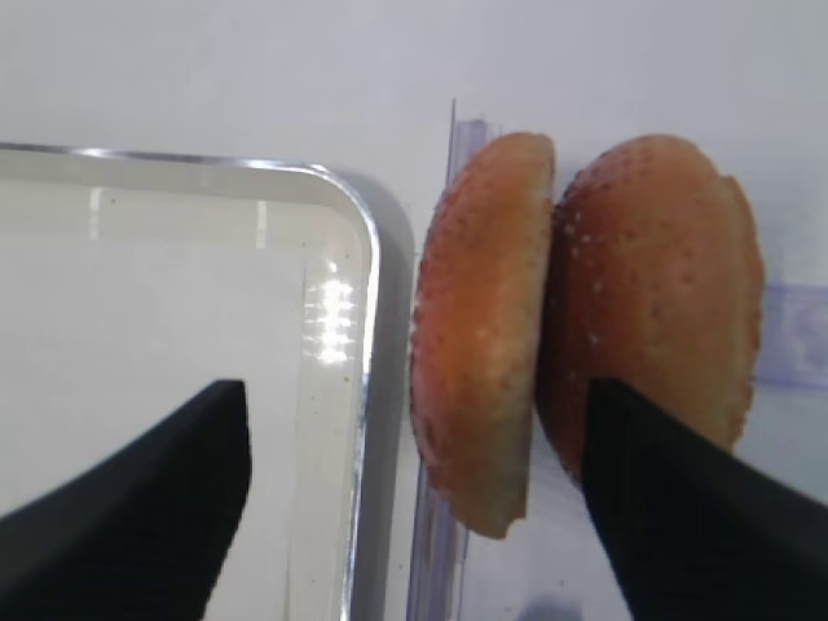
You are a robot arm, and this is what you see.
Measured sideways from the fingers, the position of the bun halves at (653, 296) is 46 mm right.
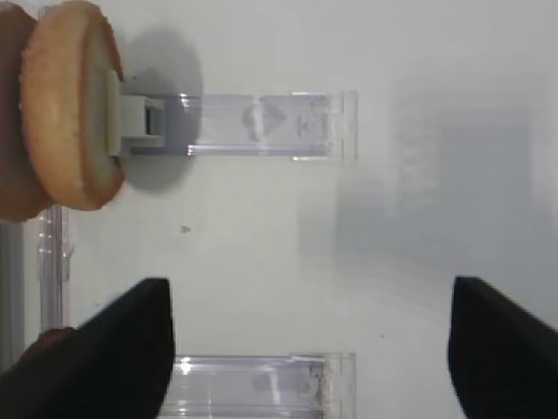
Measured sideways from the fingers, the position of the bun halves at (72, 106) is 91 mm left.
